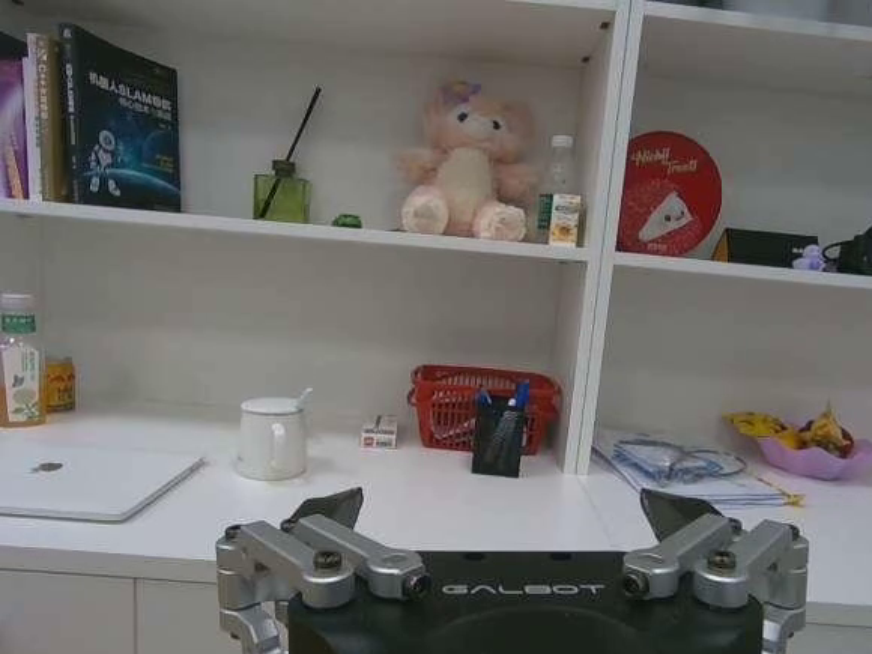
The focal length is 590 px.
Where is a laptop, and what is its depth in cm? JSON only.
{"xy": [83, 481], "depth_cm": 70.0}
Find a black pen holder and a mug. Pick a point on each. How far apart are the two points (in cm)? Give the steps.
Black pen holder: pixel (498, 439), depth ~ 87.7 cm
Mug: pixel (274, 438), depth ~ 76.8 cm
Offset in the image plane ~ 29.7 cm
Depth offset = 87.7 - 76.8 = 10.9 cm
Straight-line distance = sqrt(offset in the image plane**2 + depth offset**2) = sqrt(29.7**2 + 10.9**2) = 31.6 cm
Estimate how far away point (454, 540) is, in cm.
66.9
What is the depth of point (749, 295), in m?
1.126
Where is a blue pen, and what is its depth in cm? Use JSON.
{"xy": [517, 396], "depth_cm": 90.1}
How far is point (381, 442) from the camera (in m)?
0.969
